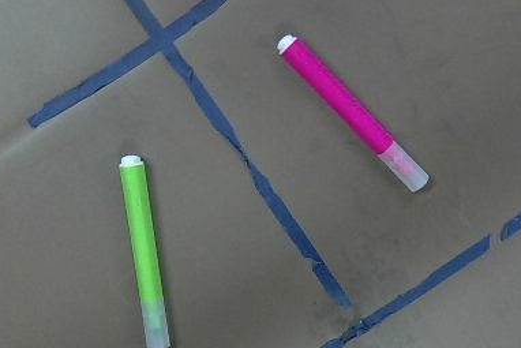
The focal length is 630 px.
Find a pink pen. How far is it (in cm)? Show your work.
Pixel: (293, 49)
Edges: (282, 38), (422, 187)
Size in the image = sqrt((422 - 282)^2 + (187 - 38)^2) = 204 px
Physical size: about 13.5 cm
Depth = focal length * physical size / size in the image = 630 * 13.5 / 204 = 41.7 cm
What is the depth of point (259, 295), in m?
0.441
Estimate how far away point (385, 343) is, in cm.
45.6
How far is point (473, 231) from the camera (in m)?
0.448
